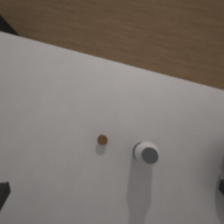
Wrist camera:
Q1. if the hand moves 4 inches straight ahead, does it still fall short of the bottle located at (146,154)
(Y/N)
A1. Y

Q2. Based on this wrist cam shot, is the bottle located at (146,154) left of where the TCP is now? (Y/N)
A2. N

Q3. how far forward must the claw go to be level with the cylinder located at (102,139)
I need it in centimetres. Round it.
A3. About 30 centimetres

